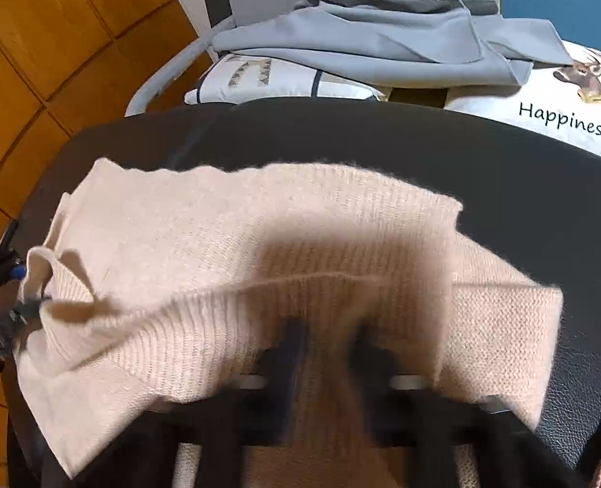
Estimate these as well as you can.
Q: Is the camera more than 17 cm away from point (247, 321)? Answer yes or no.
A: no
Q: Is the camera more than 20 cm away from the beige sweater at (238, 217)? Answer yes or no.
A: no
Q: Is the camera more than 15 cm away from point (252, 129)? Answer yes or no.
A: yes
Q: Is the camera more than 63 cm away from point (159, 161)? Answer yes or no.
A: no
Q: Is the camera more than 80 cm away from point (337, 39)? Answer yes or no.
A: no
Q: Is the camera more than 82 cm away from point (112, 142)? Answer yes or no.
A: no
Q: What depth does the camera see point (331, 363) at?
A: Roughly 11.0 cm from the viewpoint.
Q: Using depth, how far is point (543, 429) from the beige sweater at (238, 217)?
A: ~19.4 cm
